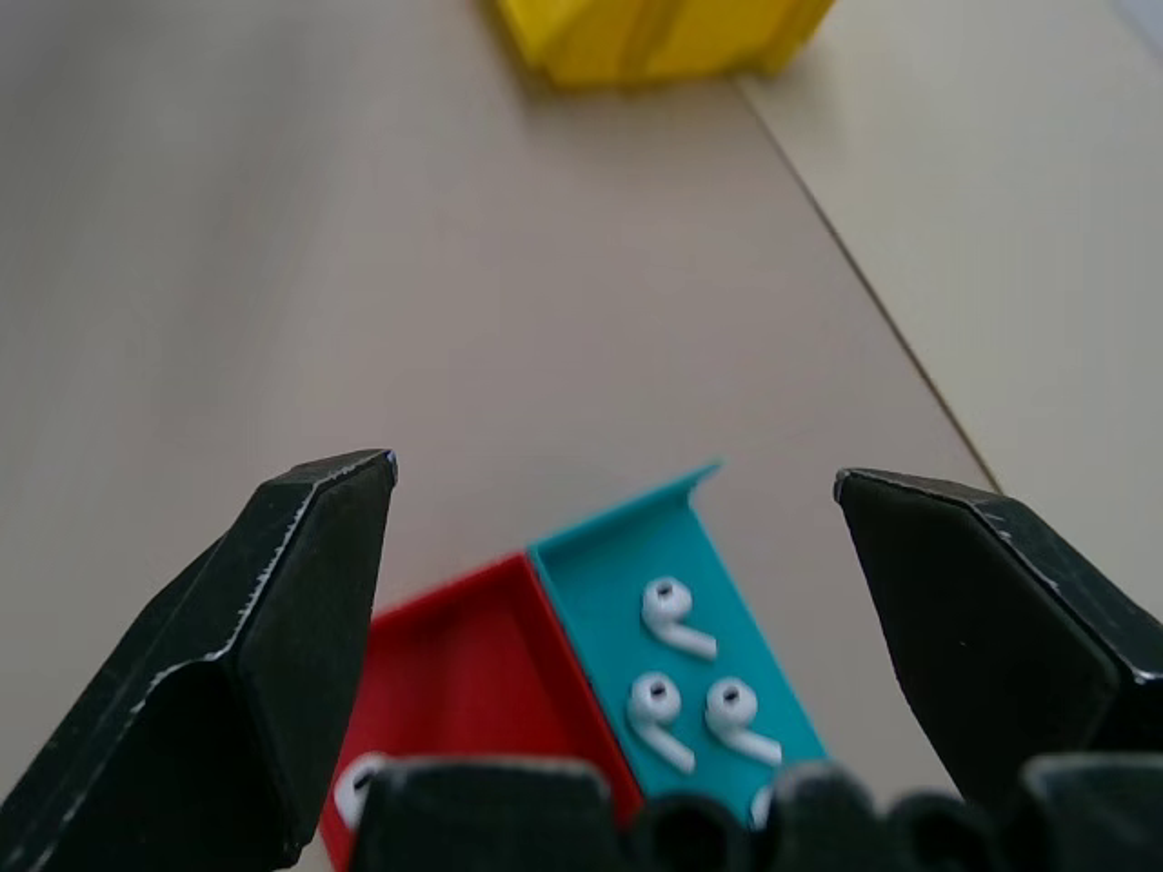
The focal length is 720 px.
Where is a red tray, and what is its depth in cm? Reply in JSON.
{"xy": [469, 667], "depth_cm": 18.9}
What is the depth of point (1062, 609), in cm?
6.1
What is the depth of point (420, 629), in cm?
18.9
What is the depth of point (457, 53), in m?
0.293
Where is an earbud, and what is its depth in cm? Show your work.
Pixel: (667, 600)
Opposite edges: (652, 581), (692, 655)
Size in the image = sqrt((692 - 652)^2 + (655 - 581)^2) = 84 px
Physical size ≈ 2.4 cm
Distance from the camera = focal length * physical size / size in the image = 720 * 2.4 / 84 = 20.6 cm
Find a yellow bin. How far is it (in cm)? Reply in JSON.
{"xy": [587, 44], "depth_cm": 28.1}
